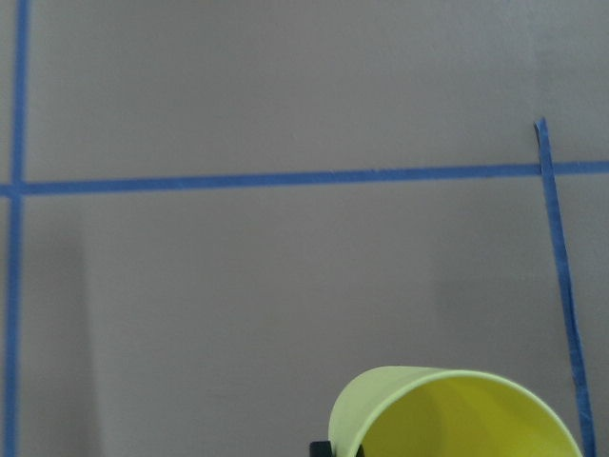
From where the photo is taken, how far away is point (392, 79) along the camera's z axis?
0.35 m

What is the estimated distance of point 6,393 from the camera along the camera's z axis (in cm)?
30.1

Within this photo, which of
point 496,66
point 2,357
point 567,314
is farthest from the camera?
point 496,66

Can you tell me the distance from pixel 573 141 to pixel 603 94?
1.95 inches

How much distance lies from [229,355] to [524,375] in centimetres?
21.1

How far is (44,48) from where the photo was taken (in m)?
0.34

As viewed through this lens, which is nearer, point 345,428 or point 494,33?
point 345,428

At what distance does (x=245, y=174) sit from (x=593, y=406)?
0.991 feet

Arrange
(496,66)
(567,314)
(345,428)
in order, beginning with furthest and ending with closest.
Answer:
(496,66) → (567,314) → (345,428)

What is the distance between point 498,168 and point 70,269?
1.067ft

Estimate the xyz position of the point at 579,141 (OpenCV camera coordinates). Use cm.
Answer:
(21.5, -7.0, 34.7)

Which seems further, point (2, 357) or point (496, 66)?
point (496, 66)

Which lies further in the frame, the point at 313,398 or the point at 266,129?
the point at 266,129

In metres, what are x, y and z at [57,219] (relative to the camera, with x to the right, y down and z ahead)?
(-0.180, -0.008, 0.321)

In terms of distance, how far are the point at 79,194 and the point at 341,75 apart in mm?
217

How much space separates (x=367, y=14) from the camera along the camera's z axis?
357 millimetres

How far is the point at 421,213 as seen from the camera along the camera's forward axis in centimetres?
33.2

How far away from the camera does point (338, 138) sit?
1.113 ft

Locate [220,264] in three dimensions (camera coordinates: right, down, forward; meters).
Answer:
(-0.061, 0.024, 0.320)

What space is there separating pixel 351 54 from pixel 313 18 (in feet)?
0.14

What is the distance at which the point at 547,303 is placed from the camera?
0.33 m

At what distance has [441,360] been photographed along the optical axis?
31.6 cm

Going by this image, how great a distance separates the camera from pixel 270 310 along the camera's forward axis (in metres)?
0.32
